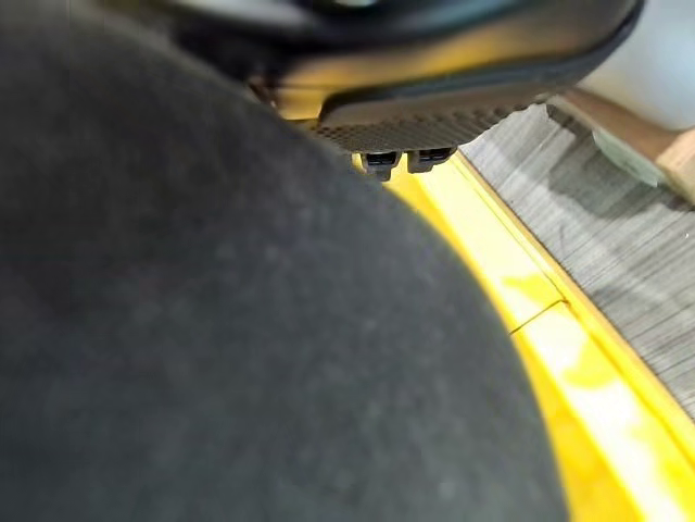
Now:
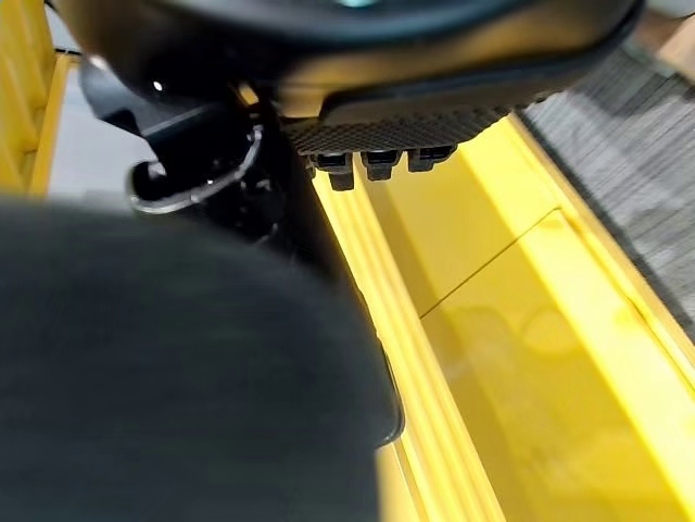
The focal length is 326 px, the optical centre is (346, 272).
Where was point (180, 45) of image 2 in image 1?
on the gripper
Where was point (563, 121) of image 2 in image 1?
[548, 217]
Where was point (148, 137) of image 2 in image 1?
moved
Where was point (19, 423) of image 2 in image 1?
out of view
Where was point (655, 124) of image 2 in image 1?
[642, 228]
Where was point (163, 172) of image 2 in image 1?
moved
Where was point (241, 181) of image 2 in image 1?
moved
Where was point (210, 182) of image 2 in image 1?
moved
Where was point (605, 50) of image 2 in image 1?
on the gripper
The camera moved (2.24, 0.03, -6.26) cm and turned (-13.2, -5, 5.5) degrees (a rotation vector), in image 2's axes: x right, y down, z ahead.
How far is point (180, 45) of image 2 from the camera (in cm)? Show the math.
Same point in image 1: it moves with the camera, so can't triangulate
Estimated depth ~ 4.1 cm
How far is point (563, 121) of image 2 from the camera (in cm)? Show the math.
Same point in image 1: (548, 217)
Lens distortion: small
Without the rotation = (548, 217) rotated by (13.2, 5, -5.5) degrees = (597, 105)
Shift in x = 597 - 563 = 34 px
Pixels from centre = 597 - 346 = 251 px
Depth = (focal length * move right - pixels from centre * move ahead) / shift = (326 * 2.24 - 251 * (-6.26)) / 34 = (730.24 - (-1571.26)) / 34 = 2301.5 / 34 = 67.7 cm
